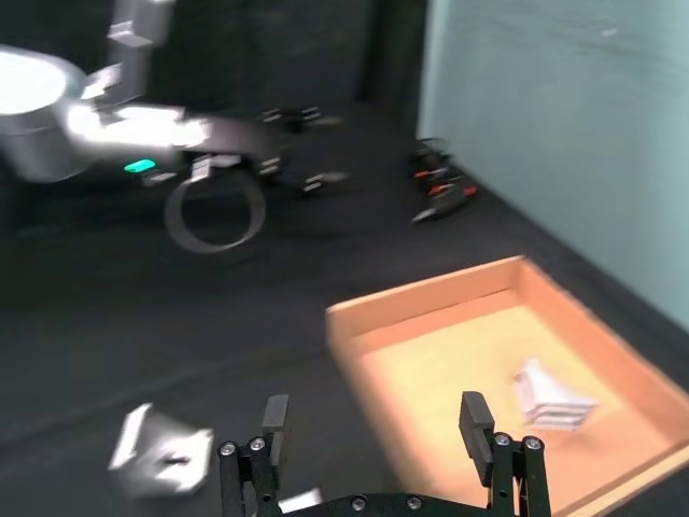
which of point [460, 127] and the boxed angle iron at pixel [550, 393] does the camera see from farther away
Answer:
point [460, 127]
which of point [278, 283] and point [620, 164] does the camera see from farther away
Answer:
point [620, 164]
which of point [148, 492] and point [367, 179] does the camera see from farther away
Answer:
point [367, 179]
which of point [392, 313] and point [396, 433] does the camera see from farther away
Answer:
point [392, 313]
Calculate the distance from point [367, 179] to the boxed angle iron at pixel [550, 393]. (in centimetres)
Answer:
38.5
